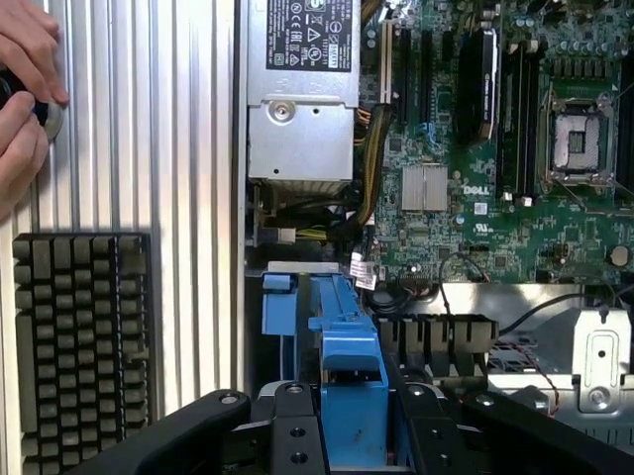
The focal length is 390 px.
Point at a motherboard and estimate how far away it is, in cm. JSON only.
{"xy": [509, 167], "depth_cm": 36.9}
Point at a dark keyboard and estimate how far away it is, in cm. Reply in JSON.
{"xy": [82, 294], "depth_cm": 36.4}
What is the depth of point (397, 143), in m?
0.382
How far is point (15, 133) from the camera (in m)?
0.333
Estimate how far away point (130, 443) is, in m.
0.081
